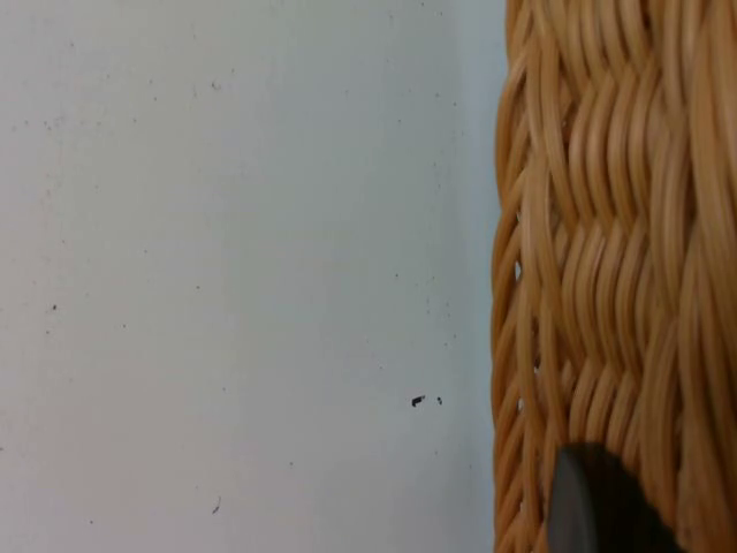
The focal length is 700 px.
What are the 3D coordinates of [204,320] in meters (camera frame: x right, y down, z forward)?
(-0.057, 0.011, 0.242)

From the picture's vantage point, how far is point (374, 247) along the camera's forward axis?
0.283 metres

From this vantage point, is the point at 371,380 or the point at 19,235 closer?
the point at 19,235

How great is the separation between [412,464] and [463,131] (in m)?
0.146

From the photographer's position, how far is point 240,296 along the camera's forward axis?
25.0 centimetres

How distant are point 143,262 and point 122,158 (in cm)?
3.3

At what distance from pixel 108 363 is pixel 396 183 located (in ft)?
0.433

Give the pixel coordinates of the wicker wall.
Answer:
(612, 254)

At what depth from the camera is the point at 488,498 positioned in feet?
1.059

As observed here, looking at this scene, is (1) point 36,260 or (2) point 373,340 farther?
(2) point 373,340

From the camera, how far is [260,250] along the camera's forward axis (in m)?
0.254

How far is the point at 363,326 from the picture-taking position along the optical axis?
11.06 inches

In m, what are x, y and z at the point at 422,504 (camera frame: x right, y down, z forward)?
(0.021, 0.091, 0.299)

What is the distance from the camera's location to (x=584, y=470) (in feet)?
0.340

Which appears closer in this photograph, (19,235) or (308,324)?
(19,235)

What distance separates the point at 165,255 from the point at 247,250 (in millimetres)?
30

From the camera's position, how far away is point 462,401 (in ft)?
1.026

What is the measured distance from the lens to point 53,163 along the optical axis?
213 mm
